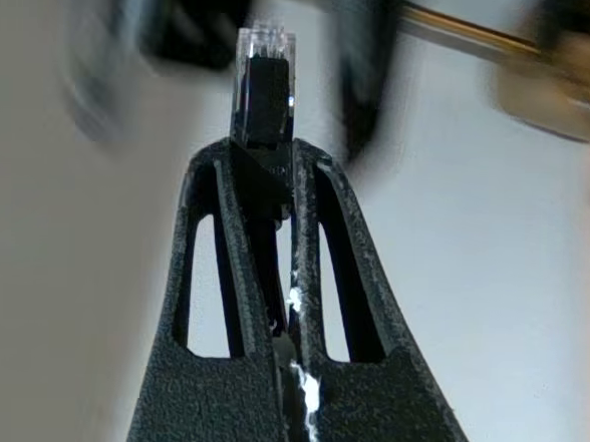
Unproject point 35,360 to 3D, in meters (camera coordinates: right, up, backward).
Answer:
(-0.174, -0.094, -0.420)

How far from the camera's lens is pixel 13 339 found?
0.42 m

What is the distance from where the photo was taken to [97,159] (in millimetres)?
480

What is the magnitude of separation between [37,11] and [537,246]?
0.49 m

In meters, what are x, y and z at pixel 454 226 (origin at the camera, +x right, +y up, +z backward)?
(0.140, -0.004, -0.611)

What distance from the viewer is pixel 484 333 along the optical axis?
586 mm

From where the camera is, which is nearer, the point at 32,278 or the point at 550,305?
the point at 32,278

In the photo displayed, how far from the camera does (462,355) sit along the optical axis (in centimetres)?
57.2

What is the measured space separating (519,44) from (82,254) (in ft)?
1.38

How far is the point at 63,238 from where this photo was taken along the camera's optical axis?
1.475ft

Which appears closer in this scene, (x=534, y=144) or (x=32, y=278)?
(x=32, y=278)

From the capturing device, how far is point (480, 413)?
0.56m

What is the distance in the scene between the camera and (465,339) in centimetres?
57.7

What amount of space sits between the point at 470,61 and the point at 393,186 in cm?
17.8

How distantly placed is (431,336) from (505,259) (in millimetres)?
110

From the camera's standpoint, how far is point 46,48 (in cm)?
48.3

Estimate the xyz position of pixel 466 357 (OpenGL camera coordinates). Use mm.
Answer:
(140, -113, -573)

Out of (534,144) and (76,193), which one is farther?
(534,144)

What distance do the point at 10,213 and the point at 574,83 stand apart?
47.8 cm

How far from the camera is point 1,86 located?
460 mm

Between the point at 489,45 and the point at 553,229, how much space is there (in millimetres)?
184
